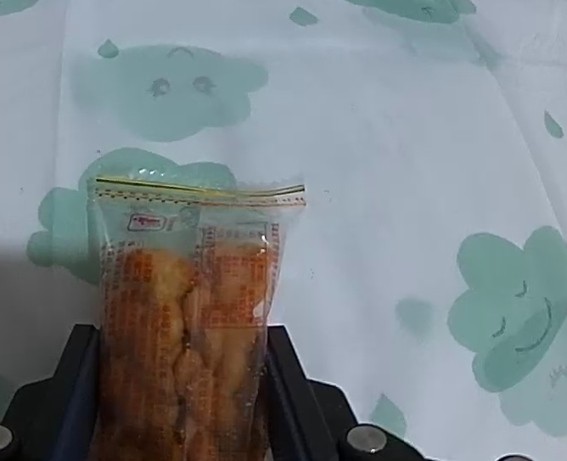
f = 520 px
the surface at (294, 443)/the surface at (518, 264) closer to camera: The surface at (294, 443).
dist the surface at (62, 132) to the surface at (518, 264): 15.6 cm.
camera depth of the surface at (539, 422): 14.1 cm.
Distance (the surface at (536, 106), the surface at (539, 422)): 13.3 cm.
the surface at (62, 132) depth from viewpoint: 15.2 cm.
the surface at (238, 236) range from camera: 12.4 cm.
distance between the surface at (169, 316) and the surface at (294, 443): 4.2 cm.
